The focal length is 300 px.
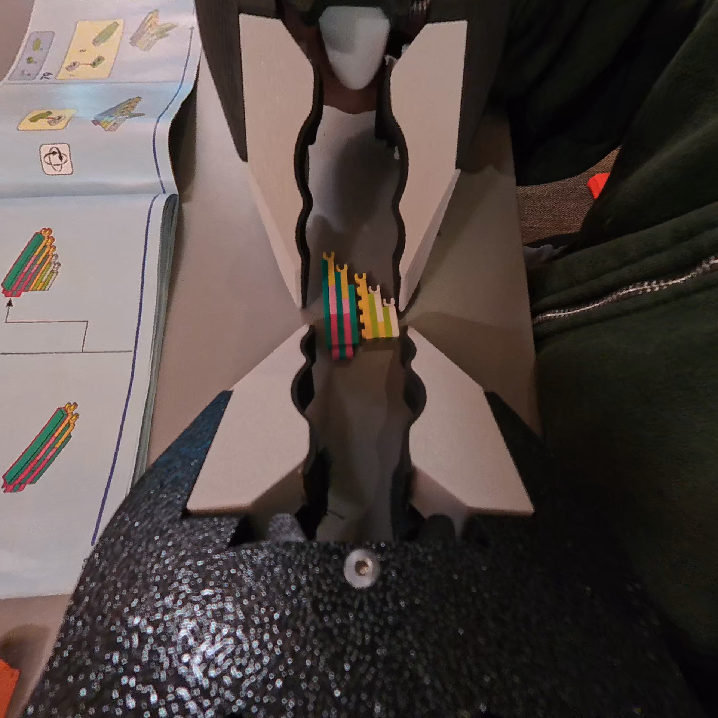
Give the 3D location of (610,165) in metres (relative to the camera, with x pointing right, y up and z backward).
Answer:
(0.876, 0.676, -1.051)

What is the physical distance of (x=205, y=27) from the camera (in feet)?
0.32

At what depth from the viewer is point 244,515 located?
0.06 meters

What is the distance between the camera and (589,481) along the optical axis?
11.5 centimetres

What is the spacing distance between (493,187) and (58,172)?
0.25 meters

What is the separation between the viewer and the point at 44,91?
0.19 m

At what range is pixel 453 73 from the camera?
0.10m

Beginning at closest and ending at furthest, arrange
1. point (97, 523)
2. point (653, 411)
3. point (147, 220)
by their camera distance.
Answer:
point (653, 411)
point (97, 523)
point (147, 220)

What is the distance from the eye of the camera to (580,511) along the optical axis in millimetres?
62

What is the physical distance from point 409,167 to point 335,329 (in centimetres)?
7.4

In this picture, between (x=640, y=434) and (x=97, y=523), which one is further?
(x=97, y=523)

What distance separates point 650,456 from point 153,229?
0.771 feet

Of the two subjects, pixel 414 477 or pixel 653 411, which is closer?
pixel 414 477

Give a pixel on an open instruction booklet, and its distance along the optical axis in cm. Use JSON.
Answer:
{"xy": [77, 310], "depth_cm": 15.0}

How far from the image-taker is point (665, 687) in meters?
0.04

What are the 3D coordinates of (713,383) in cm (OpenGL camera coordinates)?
(10.3, -0.7, -8.7)

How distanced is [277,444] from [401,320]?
0.333 ft

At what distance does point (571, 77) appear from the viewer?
168 mm
